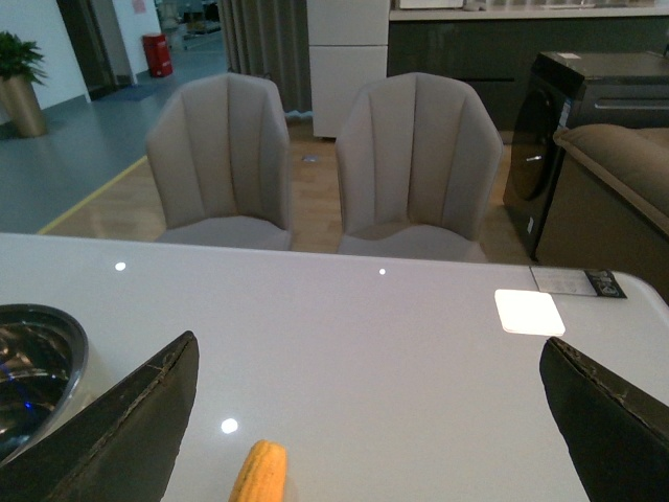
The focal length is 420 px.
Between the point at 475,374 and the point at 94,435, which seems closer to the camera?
the point at 94,435

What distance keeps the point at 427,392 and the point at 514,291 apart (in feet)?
0.886

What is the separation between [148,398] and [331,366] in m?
0.495

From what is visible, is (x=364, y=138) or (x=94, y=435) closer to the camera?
(x=94, y=435)

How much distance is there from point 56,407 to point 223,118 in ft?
3.217

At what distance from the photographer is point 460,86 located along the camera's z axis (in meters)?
1.085

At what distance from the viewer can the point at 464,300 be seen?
2.184 feet

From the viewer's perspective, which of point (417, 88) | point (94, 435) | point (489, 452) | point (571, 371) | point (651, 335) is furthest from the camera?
point (417, 88)

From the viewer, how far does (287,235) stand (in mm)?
1277

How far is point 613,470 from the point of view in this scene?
0.257 ft

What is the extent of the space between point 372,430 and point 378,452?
27 mm

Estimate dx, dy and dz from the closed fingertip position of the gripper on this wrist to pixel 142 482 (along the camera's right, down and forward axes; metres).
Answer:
(-0.044, 0.020, -0.023)

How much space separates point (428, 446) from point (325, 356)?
179 millimetres

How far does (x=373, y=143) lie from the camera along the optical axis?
3.761ft

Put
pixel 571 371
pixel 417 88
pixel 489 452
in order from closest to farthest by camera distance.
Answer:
pixel 571 371 → pixel 489 452 → pixel 417 88

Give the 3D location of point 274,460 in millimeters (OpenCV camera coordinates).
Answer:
(-57, 192, 388)

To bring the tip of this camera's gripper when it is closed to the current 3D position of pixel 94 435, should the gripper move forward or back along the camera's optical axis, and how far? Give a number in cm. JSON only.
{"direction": "back", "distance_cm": 3.4}

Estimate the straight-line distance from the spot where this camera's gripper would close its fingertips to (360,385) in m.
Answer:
0.451

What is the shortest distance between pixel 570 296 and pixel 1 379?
2.527 ft

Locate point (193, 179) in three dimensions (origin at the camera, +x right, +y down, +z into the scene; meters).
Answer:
(-0.420, -0.228, 1.237)

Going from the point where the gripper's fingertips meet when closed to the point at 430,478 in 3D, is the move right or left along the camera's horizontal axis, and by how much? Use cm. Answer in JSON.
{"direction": "right", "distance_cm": 9.0}

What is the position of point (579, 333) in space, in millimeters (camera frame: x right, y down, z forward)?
(357, 112, 602)

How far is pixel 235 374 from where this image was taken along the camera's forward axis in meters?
0.543

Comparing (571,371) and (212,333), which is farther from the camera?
(212,333)

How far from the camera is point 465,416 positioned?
19.21 inches

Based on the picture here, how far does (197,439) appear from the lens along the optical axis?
1.494 ft

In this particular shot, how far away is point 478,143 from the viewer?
1083 mm
